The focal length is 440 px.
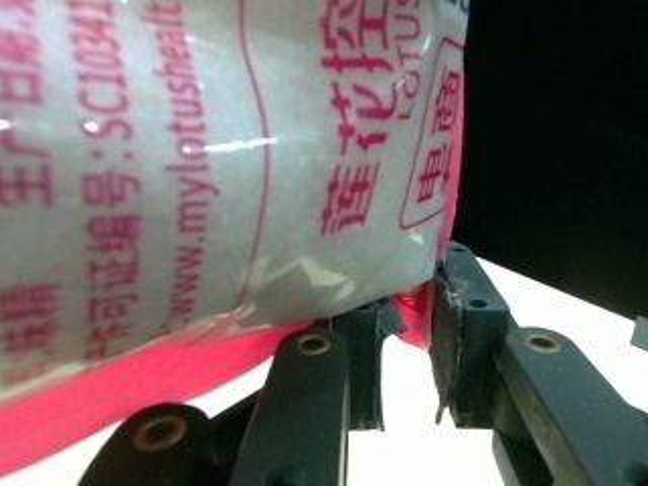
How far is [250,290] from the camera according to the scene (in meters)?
0.06

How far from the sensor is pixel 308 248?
0.212ft

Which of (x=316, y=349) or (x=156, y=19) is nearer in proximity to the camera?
(x=156, y=19)

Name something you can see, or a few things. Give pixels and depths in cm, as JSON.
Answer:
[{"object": "bag", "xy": [187, 173], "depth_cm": 5.0}]

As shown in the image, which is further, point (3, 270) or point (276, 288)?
point (276, 288)

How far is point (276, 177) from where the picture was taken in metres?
0.06

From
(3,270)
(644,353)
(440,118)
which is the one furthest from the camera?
(644,353)

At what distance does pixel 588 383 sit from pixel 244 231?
5.0 cm

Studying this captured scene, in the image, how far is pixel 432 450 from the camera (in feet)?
0.57

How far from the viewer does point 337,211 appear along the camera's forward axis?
0.208 feet

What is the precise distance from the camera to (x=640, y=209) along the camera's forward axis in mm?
311

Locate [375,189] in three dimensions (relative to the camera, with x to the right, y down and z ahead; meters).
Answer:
(0.008, -0.008, 0.065)

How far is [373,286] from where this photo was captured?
7.7 centimetres

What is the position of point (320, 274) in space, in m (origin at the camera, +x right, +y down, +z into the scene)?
(0.000, 0.005, 0.069)

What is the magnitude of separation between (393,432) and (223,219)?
15.6 cm

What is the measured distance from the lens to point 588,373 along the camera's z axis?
2.32 inches

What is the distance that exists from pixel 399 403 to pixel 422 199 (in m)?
0.15

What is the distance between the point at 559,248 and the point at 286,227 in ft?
1.21
